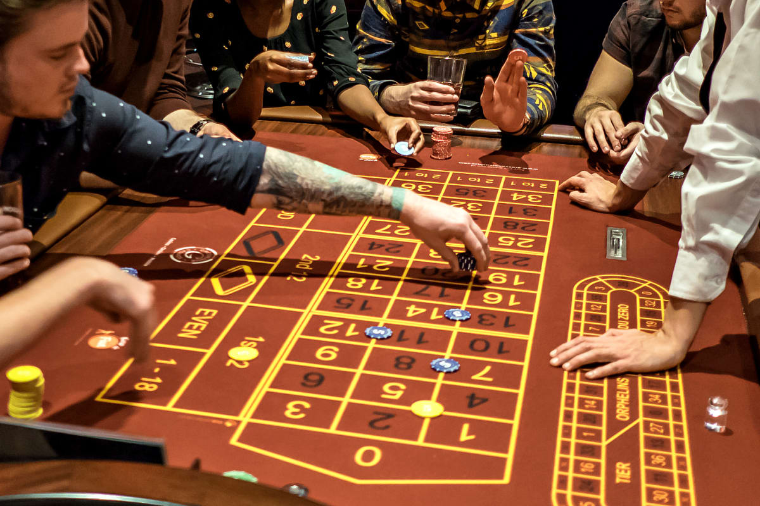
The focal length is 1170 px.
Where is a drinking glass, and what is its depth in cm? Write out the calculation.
Location: (448, 72)
Edge pixels: (432, 56), (461, 92)
Size in pixels = √((461 − 432)² + (92 − 56)²) = 46 px
Real size ≈ 9.5 cm
Distance from the camera = focal length × real size ÷ size in pixels = 1170 × 9.5 ÷ 46 = 241.6 cm
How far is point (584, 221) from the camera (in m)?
2.003
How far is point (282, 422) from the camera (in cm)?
145.5
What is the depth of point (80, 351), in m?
1.577
